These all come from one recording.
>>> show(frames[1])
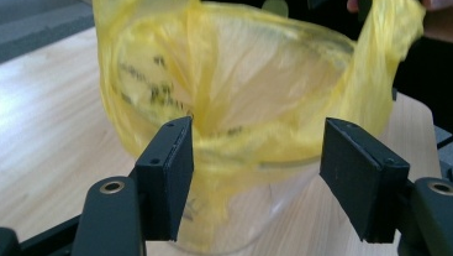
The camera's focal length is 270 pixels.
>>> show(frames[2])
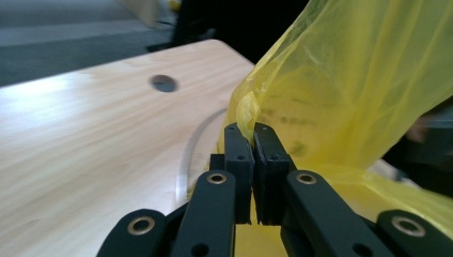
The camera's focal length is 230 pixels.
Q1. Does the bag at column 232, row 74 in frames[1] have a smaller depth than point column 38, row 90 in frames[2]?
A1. yes

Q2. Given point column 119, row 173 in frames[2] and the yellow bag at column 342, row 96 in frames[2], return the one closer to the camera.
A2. the yellow bag at column 342, row 96 in frames[2]

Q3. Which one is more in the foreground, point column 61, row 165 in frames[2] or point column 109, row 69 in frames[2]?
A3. point column 61, row 165 in frames[2]

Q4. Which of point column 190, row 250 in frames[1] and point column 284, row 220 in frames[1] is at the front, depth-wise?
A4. point column 190, row 250 in frames[1]

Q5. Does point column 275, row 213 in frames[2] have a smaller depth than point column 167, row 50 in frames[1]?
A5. yes

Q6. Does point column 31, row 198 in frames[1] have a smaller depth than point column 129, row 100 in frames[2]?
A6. yes

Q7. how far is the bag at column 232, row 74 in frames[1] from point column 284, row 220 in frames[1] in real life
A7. approximately 16.8 cm

